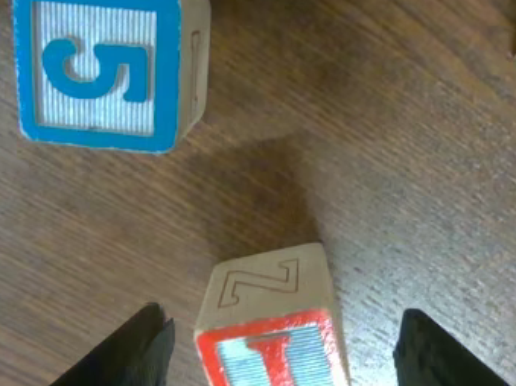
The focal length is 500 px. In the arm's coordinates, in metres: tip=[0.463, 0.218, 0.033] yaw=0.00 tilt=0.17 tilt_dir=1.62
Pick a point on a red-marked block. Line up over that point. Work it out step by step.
Red-marked block: pixel (273, 367)
Where the gripper would land: (280, 301)
Offset right in the picture ~ -0.001 m
Offset up in the picture ~ -0.013 m
Picture right, in the arm's axes = (cos(yaw), sin(yaw)) = (cos(0.00), sin(0.00)) = (1.000, 0.000)
Picture up, in the arm's axes = (-sin(yaw), cos(yaw)) = (0.000, 1.000)
Move = offset right * picture right + offset up * picture up = -0.001 * (1.000, 0.000) + (-0.013) * (0.000, 1.000) = (-0.001, -0.013) m
Target = tip + move = (0.463, 0.218) + (-0.001, -0.013) = (0.462, 0.205) m
Length of the move = sqrt((-0.001)**2 + (-0.013)**2) = 0.013 m
Already lined up (within 0.02 m)? 0.013 < 0.02, so yes
